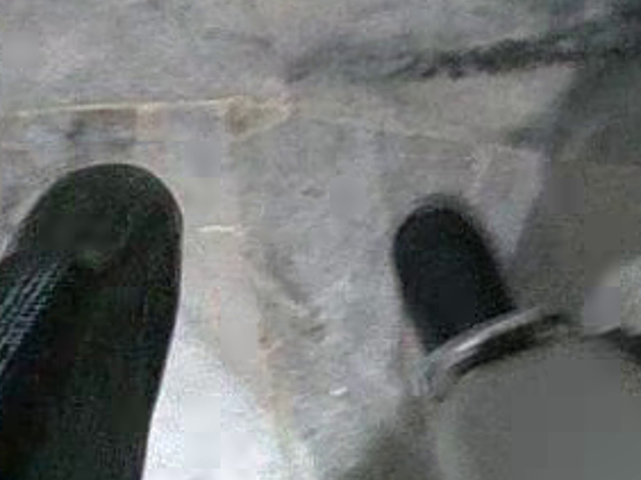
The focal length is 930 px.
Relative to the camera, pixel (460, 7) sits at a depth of 622 mm.
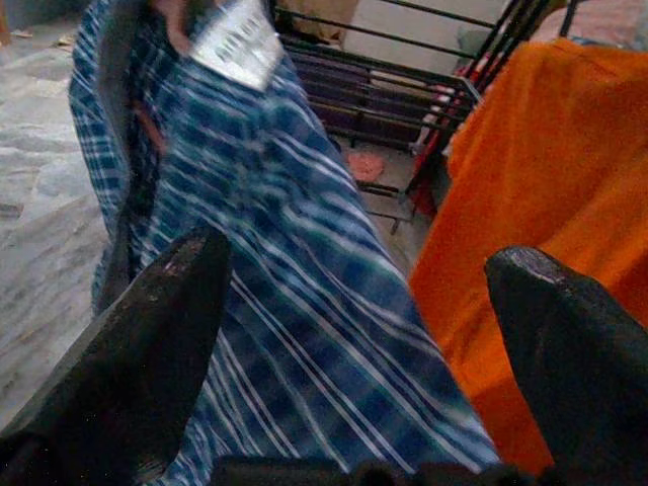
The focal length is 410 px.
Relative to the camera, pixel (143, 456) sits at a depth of 66 mm.
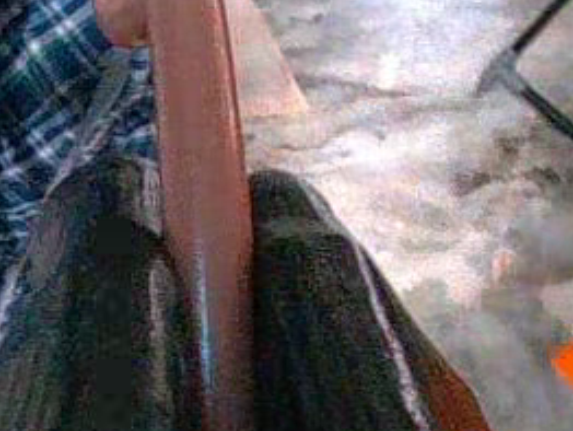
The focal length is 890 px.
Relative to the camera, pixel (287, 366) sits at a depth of 66 mm.
